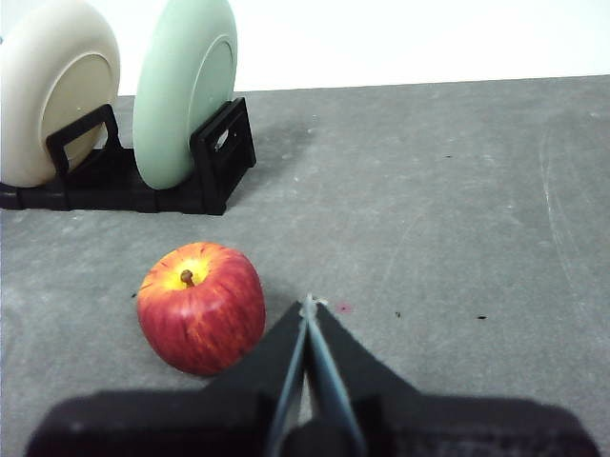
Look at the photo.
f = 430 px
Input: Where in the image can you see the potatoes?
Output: I don't see the potatoes anywhere in the frame.
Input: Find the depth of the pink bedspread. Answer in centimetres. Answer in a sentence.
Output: This photo doesn't show any pink bedspread.
Input: Locate the apple and estimate the distance from the camera (centimetres).
Output: 202,307, 22.3 centimeters
Input: Quick one: pixel 109,72 or pixel 461,251, which is farther out from the camera? Answer in a sentence.
Output: Out of pixel 461,251 and pixel 109,72, the one further from the camera is pixel 109,72.
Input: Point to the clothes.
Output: I don't see any clothes in this image.
Input: What's the distance from my viewpoint to the yellow plate, in centimetres? Answer in a sentence.
Output: The picture puts the yellow plate at a depth of 38.5 centimeters.
Input: How far does the camera sit from pixel 591,368, in centimetres? Answer in a sentence.
Output: The depth at pixel 591,368 is 23.9 centimeters.
